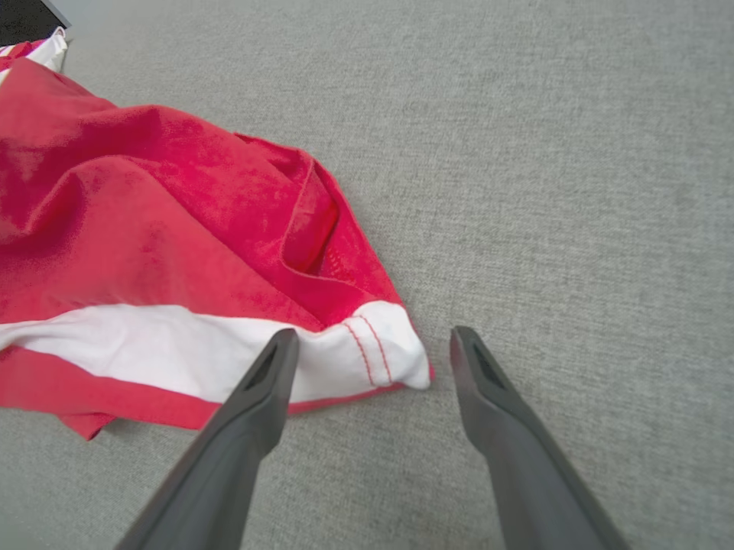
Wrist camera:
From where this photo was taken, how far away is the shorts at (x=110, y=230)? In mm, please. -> 141 millimetres.
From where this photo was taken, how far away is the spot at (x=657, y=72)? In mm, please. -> 138 millimetres.
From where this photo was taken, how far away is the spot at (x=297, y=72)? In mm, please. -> 206 millimetres.
